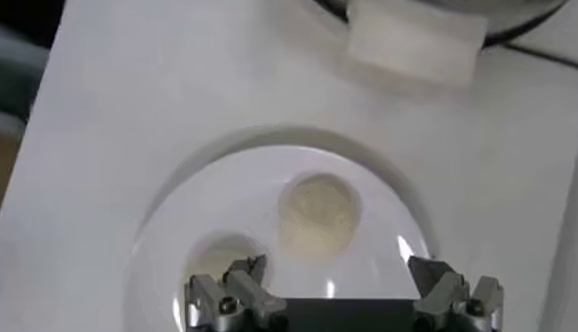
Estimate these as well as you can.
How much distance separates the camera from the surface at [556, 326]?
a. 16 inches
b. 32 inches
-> a
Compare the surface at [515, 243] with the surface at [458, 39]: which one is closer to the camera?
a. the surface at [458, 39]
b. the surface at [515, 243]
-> a
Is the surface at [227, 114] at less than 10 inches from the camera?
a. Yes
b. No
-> b
